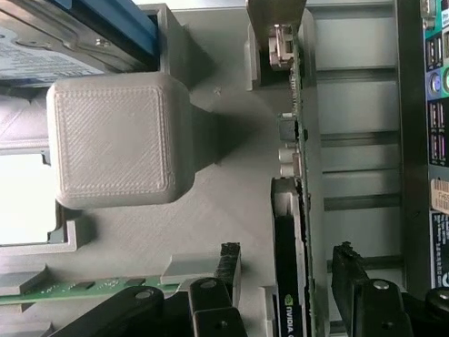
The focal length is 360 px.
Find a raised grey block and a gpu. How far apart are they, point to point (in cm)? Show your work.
Raised grey block: pixel (119, 140), depth ≈ 7.6 cm
Gpu: pixel (295, 140), depth ≈ 14.5 cm
Gap in the image plane ≈ 4.2 cm
Depth gap = 14.5 - 7.6 = 6.9 cm
Straight-line distance = √(gap in the image plane² + depth gap²) = √(4.2² + 6.9²) = 8.1 cm
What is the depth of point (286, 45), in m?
0.14
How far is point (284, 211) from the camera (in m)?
0.14
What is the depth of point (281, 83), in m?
0.21
